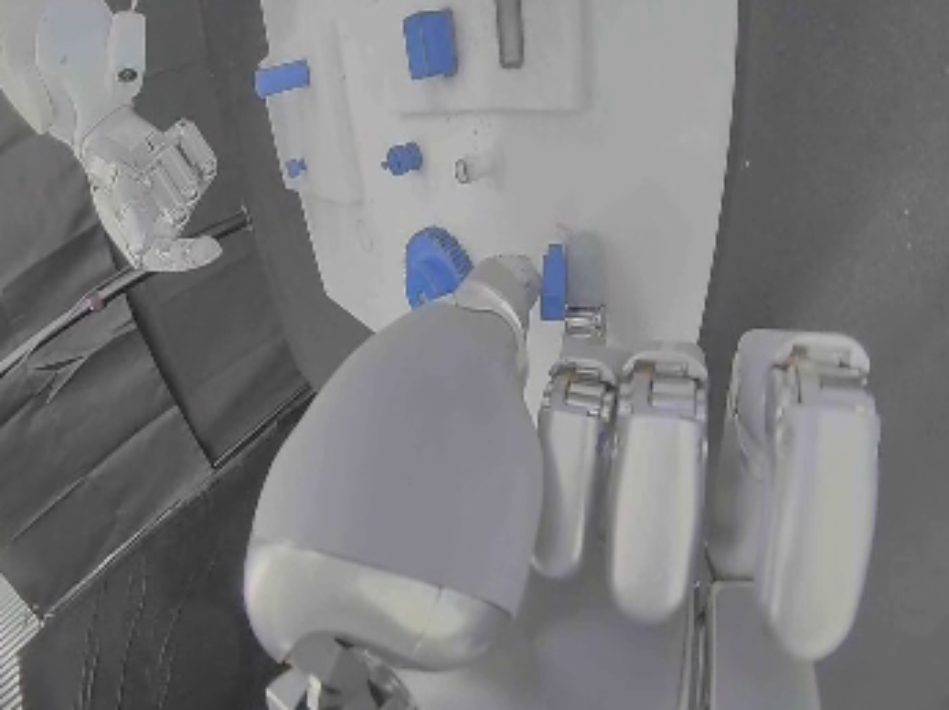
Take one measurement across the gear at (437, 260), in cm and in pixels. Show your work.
True span ≈ 3.5 cm
Edges: (405, 273), (464, 250)
Span in the image = √((464 − 405)² + (273 − 250)²) = 63 px
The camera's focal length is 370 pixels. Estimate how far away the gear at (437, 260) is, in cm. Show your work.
Distance from the camera = focal length × true span / span in the image = 370 × 3.5 / 63 = 20.6 cm
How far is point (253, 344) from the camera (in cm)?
109.9
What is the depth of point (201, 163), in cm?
25.5
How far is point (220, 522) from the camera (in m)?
0.809
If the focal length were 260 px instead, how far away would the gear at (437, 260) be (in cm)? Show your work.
Distance from the camera = focal length × true span / span in the image = 260 × 3.5 / 63 = 14.4 cm
